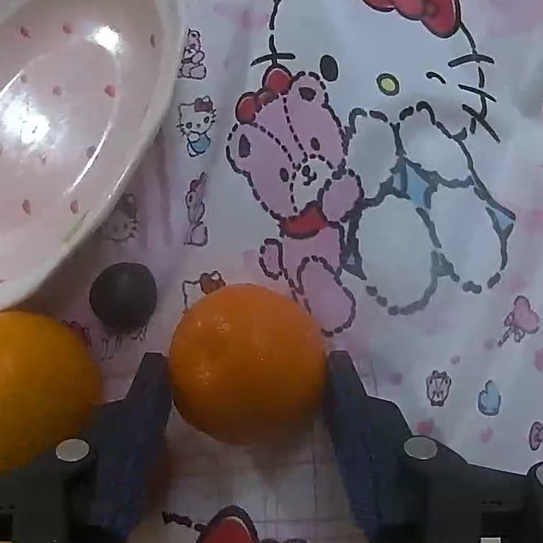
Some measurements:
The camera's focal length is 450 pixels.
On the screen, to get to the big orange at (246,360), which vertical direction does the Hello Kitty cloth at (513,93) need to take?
down
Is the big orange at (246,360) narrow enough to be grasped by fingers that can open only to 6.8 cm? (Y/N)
Y
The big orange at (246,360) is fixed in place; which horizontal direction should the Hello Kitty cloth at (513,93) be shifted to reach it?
left
